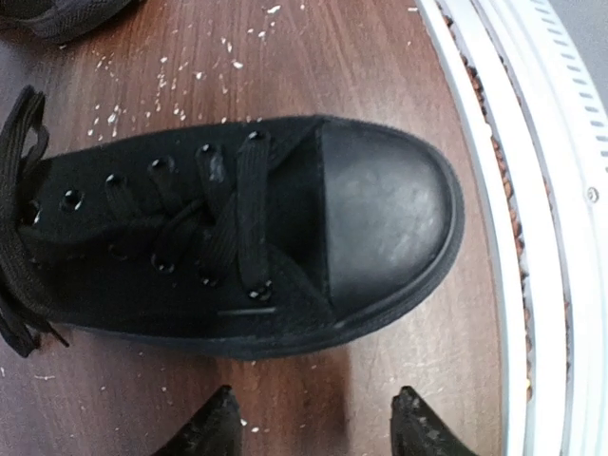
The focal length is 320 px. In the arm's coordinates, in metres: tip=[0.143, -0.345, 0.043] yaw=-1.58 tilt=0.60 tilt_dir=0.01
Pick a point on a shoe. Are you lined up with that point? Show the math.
Shoe: pixel (283, 237)
Where the gripper would land if it went straight down: (316, 375)
Offset right in the image ≈ -0.009 m
Offset up in the image ≈ 0.052 m
Image right, in the arm's axes = (cos(yaw), sin(yaw)) = (cos(-1.58), sin(-1.58)) = (-0.009, -1.000)
Image up, in the arm's axes = (-sin(yaw), cos(yaw)) = (1.000, -0.009)
Move = offset right * image right + offset up * image up = -0.009 * (-0.009, -1.000) + 0.052 * (1.000, -0.009) = (0.052, 0.009) m
Target = tip + move = (0.143, -0.345) + (0.052, 0.009) = (0.195, -0.336) m
Length of the move = sqrt(0.052^2 + 0.009^2) = 0.053 m
Lined up (within 0.02 m)? 0.053 >= 0.02, so no
